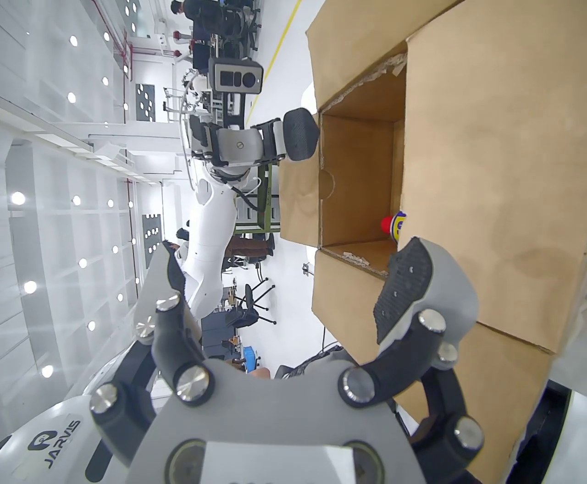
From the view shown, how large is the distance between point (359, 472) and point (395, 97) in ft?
1.224

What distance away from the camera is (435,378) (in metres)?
0.070

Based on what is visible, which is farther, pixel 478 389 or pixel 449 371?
pixel 478 389

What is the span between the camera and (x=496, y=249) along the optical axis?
0.443 ft

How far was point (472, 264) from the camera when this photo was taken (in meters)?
0.150

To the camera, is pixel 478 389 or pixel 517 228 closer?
pixel 517 228

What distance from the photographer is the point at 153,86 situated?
17.605 feet

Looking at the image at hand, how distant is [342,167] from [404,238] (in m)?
0.226

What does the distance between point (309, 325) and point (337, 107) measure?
2.217 meters

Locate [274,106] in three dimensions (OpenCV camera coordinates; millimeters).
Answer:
(-163, -1868, 3062)

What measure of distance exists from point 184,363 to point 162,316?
2.1 centimetres

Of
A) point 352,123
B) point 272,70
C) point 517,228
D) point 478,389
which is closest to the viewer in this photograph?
point 517,228

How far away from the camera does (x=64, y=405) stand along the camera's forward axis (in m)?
0.317

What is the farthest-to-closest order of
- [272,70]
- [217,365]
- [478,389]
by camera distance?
[272,70]
[478,389]
[217,365]

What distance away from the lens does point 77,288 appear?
13.333 feet

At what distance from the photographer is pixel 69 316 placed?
3837mm

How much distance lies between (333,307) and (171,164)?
6.540 metres

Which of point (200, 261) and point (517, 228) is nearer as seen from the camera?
point (517, 228)

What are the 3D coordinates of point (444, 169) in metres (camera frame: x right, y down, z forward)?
(0.123, -0.052, 0.161)

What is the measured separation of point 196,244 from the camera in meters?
0.398

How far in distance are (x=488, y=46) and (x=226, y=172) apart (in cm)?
28.7

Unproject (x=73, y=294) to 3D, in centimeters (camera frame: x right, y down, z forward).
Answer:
(-401.7, 107.4, 396.7)

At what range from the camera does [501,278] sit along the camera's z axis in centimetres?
13.4
